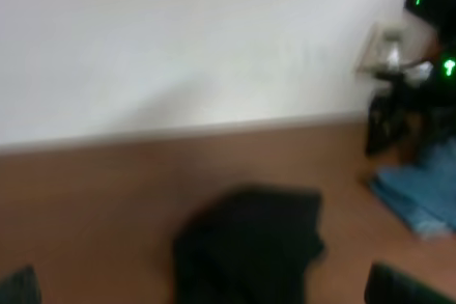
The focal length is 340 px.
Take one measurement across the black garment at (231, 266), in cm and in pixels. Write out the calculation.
True size ~ 18.7 cm
Edges: (175, 269), (306, 263)
Apparent size = sqrt((306 - 175)**2 + (269 - 263)**2) = 131 px
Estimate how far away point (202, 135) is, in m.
0.75
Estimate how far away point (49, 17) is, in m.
0.52
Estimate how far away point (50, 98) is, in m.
0.60
